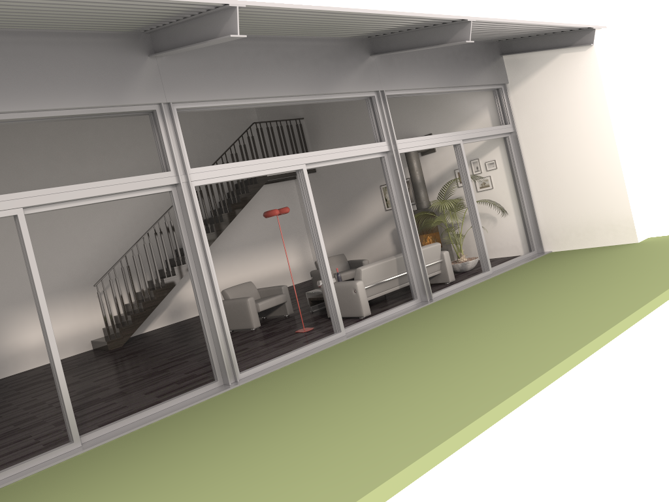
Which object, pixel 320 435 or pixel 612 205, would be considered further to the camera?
pixel 612 205

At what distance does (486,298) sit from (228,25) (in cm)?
472

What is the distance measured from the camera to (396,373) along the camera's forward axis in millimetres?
5208

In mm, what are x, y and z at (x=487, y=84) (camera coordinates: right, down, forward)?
(2584, -2437, 9807)

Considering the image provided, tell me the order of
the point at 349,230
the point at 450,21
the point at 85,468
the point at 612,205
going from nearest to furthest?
1. the point at 85,468
2. the point at 450,21
3. the point at 612,205
4. the point at 349,230

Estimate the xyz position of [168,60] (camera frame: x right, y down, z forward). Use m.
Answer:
(-1.77, -1.79, 6.15)

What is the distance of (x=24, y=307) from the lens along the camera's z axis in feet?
36.3

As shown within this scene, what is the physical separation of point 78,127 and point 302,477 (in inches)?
461

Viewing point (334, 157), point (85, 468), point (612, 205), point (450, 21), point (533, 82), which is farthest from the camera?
point (533, 82)

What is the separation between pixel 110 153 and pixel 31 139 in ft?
5.52

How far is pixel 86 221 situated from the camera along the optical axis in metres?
12.0

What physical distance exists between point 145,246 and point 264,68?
604cm

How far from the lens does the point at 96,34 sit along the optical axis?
18.7 feet

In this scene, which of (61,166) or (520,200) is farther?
(61,166)

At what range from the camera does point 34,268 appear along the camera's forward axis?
5.14m

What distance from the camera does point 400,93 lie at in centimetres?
848

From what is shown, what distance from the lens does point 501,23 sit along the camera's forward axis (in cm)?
767

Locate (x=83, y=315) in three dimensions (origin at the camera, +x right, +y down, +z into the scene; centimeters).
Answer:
(-508, 175, 1170)

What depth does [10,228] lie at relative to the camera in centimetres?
1108

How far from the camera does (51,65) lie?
5399 mm

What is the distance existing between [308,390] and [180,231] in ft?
7.19

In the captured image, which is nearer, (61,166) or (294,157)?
(294,157)

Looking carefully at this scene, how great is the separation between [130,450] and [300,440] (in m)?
1.63
